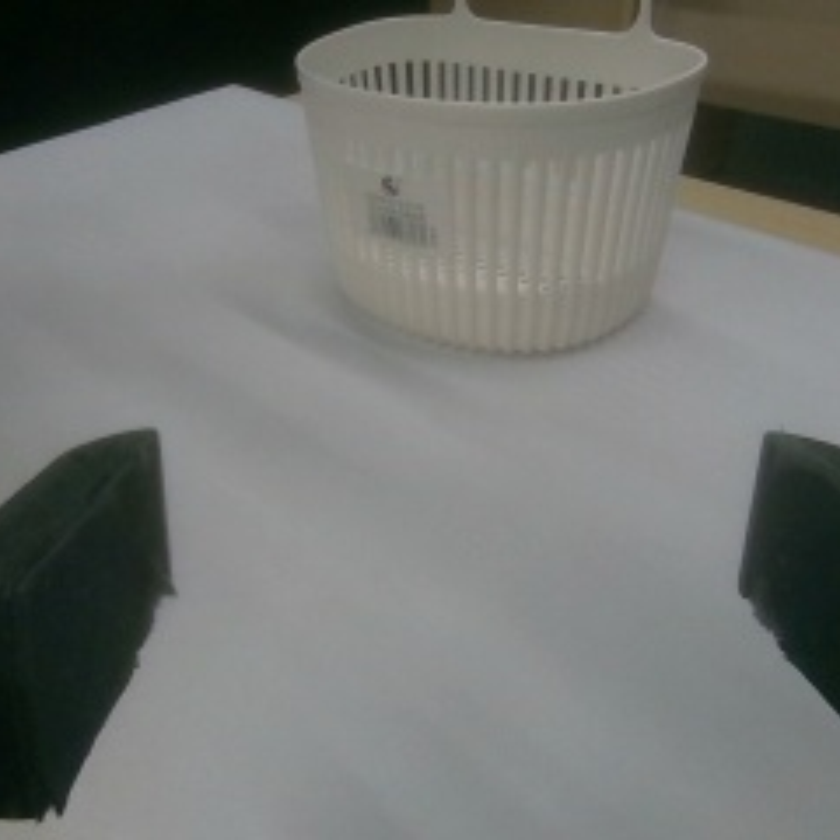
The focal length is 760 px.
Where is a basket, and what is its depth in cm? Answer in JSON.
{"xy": [498, 131], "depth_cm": 26.6}
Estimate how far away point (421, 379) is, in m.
0.319
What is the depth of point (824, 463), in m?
0.087
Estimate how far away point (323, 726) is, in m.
0.202
